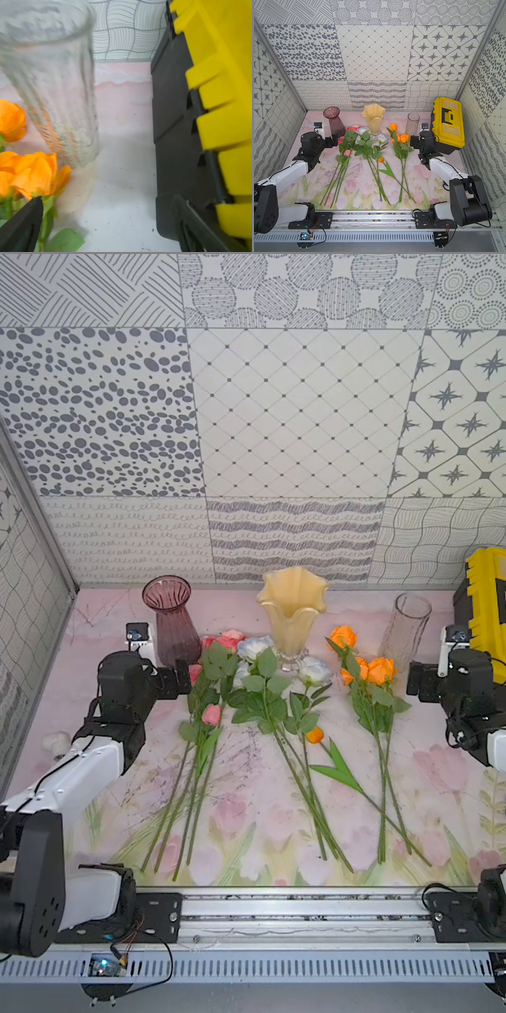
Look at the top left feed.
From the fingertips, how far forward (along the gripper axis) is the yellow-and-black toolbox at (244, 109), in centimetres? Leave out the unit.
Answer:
2.1
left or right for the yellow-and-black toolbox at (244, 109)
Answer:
right
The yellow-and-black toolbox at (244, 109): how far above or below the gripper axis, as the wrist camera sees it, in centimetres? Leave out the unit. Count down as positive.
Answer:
-5.5
